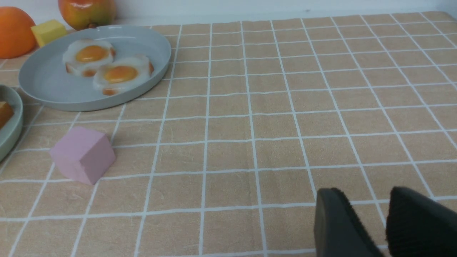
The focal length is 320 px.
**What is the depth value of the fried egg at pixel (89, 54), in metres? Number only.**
0.444

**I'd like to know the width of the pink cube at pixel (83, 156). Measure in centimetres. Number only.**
5.4

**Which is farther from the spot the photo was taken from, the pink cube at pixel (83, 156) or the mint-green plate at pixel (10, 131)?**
mint-green plate

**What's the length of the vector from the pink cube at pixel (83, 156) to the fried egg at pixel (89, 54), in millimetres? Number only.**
227

